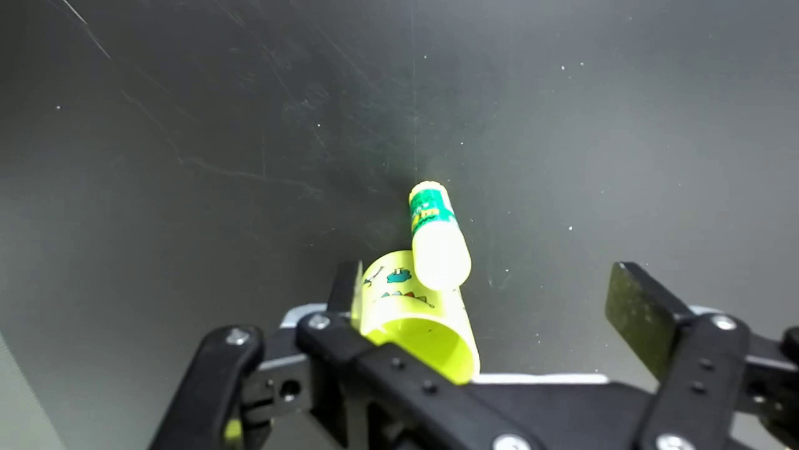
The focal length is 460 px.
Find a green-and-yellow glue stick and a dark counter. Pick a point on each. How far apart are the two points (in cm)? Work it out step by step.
Green-and-yellow glue stick: pixel (439, 240), depth ≈ 25.2 cm
Dark counter: pixel (562, 155), depth ≈ 33.7 cm
Difference across the image ≈ 11.5 cm
Depth difference = 33.7 - 25.2 = 8.5 cm
Distance = √(difference across the image² + depth difference²) = √(11.5² + 8.5²) = 14.3 cm
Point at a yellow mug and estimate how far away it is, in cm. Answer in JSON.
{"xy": [403, 294], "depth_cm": 29.5}
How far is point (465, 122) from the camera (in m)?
0.327
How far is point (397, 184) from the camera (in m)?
0.344
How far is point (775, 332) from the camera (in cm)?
39.7
